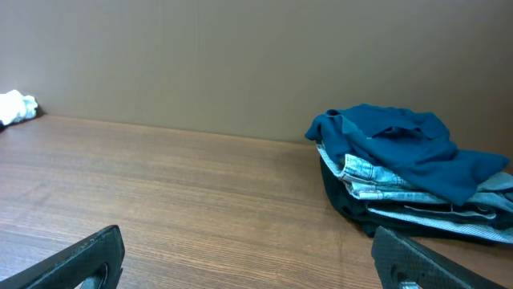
<question>Is the cloth at column 394, row 136 inside 30 centimetres of the manipulator's finger tips? Yes or no?</question>
<answer>No</answer>
